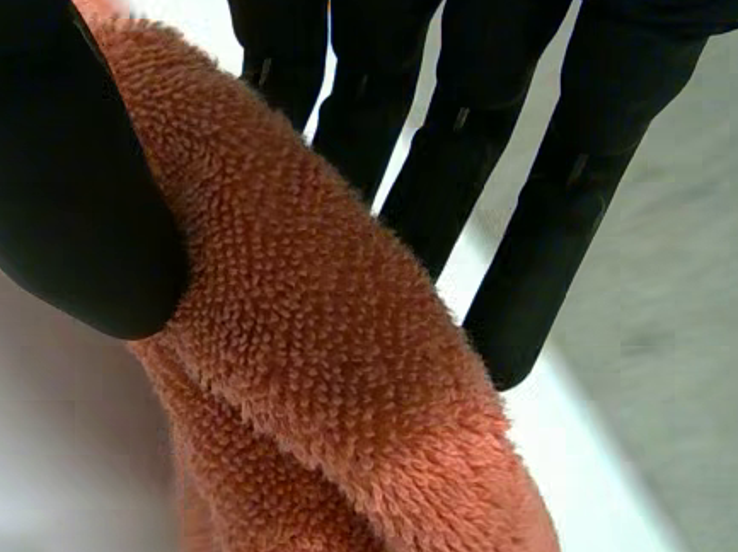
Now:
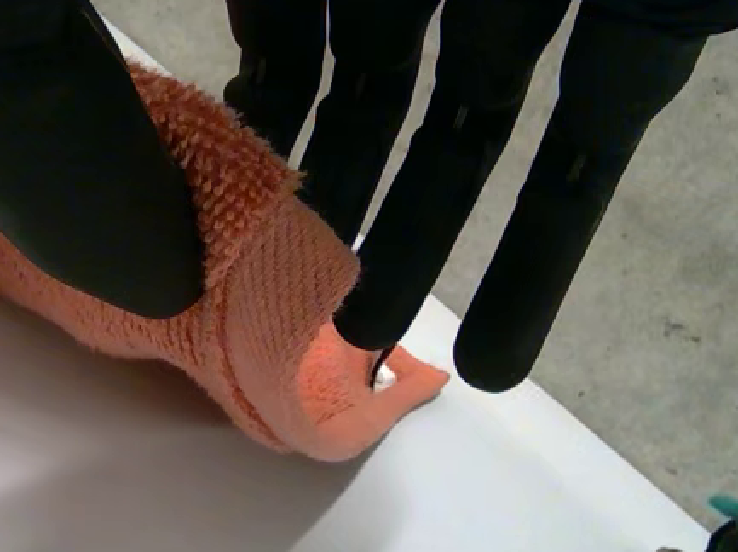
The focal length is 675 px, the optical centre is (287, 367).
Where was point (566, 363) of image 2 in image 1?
[719, 544]
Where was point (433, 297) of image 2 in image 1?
[595, 422]
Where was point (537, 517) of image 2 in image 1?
out of view
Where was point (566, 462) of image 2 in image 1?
out of view
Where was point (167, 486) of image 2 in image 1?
out of view
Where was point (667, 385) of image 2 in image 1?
out of view
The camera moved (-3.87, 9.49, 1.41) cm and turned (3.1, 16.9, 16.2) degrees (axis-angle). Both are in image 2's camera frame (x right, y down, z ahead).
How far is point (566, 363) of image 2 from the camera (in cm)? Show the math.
Same point in image 1: (719, 544)
Lens distortion: small
Corrected for the turn = (719, 544) rotated by (-3.1, -16.9, -16.2) degrees = (513, 470)
Shift in y = 470 - 363 = 107 px
Pixels from centre = 470 - 367 = 103 px
Depth = (focal length · move down - pixels from centre · move ahead) / shift = (675 · 9.49 - 103 · 1.41) / 107 = (6405.75 - 145.23) / 107 = 6260.52 / 107 = 58.5 cm
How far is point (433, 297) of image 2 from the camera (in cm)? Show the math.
Same point in image 1: (595, 422)
Lens distortion: small
Corrected for the turn = (595, 422) rotated by (-3.1, -16.9, -16.2) degrees = (388, 398)
Shift in y = 398 - 297 = 101 px
Pixels from centre = 398 - 367 = 31 px
Depth = (focal length · move down - pixels from centre · move ahead) / shift = (675 · 9.49 - 31 · 1.41) / 101 = (6405.75 - 43.71) / 101 = 6362.04 / 101 = 63.0 cm
